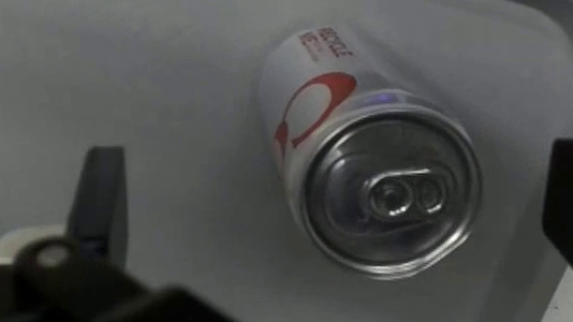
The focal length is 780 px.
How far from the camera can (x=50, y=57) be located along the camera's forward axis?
0.31 metres

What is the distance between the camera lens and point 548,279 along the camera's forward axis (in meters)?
0.37

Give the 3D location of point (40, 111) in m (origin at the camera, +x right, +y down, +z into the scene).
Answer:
(-0.102, -0.020, 0.315)

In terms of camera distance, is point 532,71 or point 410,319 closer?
point 532,71

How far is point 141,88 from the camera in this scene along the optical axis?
31.8cm

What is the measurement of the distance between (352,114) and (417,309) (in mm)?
180

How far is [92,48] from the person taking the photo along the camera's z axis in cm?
30.8

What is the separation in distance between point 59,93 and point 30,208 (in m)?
0.05

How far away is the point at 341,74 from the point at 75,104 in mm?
122

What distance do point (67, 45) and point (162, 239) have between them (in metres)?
0.10

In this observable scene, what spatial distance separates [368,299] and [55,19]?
190mm

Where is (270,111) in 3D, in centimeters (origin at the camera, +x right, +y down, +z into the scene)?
(-0.6, -1.8, 28.7)

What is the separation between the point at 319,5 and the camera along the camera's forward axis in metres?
0.32

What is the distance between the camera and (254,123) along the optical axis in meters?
0.33

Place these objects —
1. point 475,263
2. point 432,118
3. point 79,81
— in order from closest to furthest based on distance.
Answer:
point 432,118 → point 79,81 → point 475,263

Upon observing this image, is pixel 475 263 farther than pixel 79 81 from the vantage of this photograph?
Yes

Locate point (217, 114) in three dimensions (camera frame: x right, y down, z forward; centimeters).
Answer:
(-2.9, -2.0, 32.7)

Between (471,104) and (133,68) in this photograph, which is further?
(471,104)

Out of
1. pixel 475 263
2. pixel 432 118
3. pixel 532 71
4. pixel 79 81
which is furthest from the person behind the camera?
pixel 475 263

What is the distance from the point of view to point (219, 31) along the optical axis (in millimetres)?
313

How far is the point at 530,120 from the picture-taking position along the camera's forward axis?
35.0 cm

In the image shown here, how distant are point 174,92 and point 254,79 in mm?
34

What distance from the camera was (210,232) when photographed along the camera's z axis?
0.35 m
